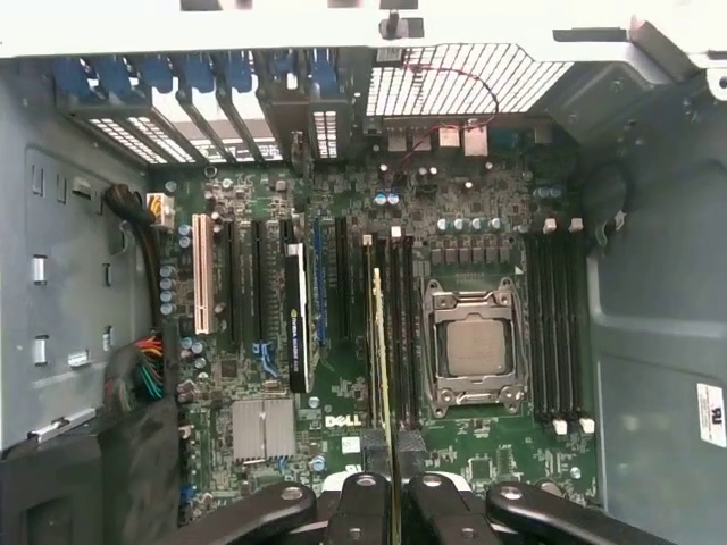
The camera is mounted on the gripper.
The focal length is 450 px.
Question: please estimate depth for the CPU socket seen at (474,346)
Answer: ~13.1 in

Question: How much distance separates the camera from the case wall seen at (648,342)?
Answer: ~11.0 in

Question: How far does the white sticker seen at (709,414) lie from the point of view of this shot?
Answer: ~9.2 in

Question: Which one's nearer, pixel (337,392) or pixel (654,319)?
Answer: Pixel (654,319)

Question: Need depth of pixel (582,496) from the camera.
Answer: ~13.3 in

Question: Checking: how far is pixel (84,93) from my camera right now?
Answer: ~8.8 in

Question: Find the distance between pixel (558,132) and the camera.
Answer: ~13.7 in

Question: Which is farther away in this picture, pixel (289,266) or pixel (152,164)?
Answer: Pixel (152,164)

